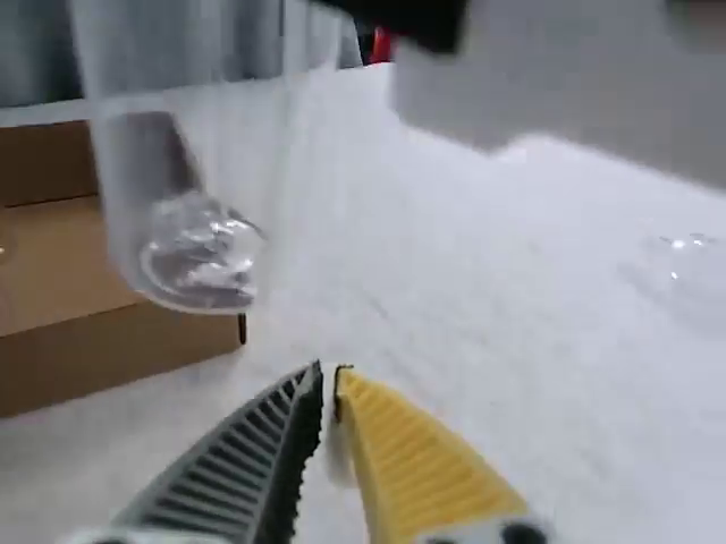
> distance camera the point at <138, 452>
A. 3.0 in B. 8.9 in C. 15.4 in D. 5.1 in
B
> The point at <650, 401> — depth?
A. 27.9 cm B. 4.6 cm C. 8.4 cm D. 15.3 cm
A
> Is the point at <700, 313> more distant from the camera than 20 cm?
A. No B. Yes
B
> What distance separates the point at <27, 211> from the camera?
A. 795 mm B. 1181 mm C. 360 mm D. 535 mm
C
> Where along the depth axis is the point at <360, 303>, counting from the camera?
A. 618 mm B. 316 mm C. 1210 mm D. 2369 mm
B
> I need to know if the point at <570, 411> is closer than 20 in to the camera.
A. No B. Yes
B
